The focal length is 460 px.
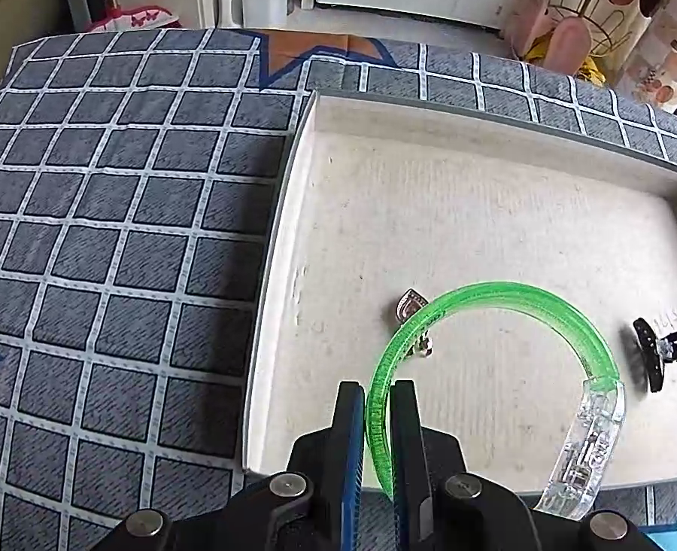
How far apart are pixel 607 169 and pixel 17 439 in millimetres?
394

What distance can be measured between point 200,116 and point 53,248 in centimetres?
12.8

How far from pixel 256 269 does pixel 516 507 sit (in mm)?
193

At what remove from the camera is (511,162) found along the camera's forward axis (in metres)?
0.283

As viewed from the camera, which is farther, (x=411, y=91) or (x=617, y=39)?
(x=617, y=39)

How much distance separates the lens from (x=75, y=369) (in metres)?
0.208

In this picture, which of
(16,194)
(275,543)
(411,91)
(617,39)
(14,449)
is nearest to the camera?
(275,543)

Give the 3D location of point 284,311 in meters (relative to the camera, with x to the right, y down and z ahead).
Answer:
(-0.027, 0.018, 0.227)

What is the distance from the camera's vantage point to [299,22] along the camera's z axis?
124.0cm

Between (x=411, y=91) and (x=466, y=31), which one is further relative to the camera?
(x=466, y=31)

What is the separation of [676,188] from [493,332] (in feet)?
0.660

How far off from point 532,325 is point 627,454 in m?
0.091

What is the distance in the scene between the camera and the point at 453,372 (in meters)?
0.216

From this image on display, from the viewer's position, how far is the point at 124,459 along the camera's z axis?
0.190 m

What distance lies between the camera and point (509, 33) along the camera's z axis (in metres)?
1.204

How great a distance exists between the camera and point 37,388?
201mm

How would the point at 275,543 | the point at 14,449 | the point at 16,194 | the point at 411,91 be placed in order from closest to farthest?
the point at 275,543 → the point at 14,449 → the point at 16,194 → the point at 411,91

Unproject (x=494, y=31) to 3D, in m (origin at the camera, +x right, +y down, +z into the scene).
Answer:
(0.480, -0.777, 1.266)

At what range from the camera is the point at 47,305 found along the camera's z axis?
221 mm

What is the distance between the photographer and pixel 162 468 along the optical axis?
0.190 meters

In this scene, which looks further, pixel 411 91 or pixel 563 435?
pixel 411 91

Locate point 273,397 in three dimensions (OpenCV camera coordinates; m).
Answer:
(-0.030, 0.055, 0.207)

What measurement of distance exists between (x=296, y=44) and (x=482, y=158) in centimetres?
16.5
